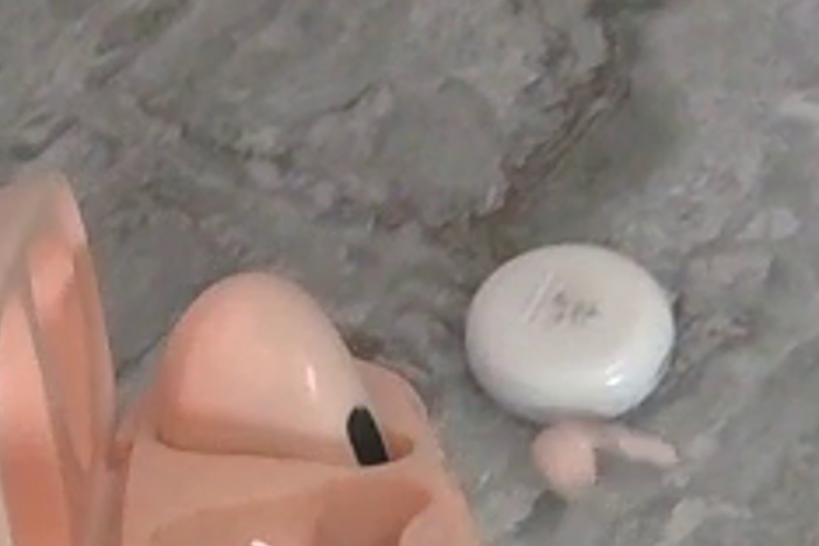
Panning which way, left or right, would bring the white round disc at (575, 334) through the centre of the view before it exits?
right

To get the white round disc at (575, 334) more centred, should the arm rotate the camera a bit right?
yes

